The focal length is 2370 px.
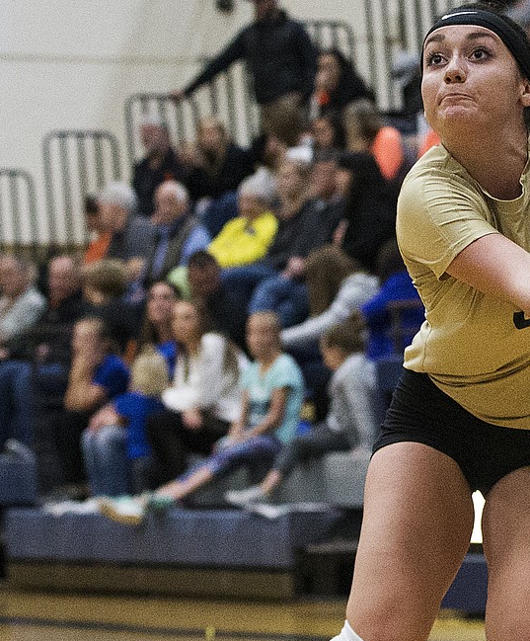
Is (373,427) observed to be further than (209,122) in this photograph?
No

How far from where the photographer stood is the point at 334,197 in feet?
49.1

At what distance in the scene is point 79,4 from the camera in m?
22.1

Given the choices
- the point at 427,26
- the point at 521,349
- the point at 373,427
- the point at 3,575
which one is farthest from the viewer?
the point at 427,26

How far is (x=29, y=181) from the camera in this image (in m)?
21.4

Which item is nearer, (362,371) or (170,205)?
(362,371)

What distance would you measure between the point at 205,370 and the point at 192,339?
25 cm

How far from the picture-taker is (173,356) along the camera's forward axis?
14373 millimetres

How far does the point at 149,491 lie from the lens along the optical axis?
1370cm

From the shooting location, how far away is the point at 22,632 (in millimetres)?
11531

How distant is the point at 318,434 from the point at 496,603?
792 cm

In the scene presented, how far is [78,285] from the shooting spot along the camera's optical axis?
54.7 feet

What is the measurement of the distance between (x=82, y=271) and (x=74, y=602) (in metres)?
4.24

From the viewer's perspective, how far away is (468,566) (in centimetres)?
1140

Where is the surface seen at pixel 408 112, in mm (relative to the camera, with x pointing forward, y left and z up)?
(17041, -1030, 1499)

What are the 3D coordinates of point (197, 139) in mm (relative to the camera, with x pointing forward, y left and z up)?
(18678, 529, 1421)

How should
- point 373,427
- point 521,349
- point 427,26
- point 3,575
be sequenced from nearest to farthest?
point 521,349 → point 373,427 → point 3,575 → point 427,26

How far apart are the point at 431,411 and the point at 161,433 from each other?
8.66m

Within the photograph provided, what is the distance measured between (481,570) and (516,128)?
663 centimetres

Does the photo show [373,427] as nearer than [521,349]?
No

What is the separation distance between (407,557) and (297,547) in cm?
799

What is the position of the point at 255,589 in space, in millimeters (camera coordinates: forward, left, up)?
(12985, 52, -1453)

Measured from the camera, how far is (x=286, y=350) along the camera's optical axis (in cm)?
1375
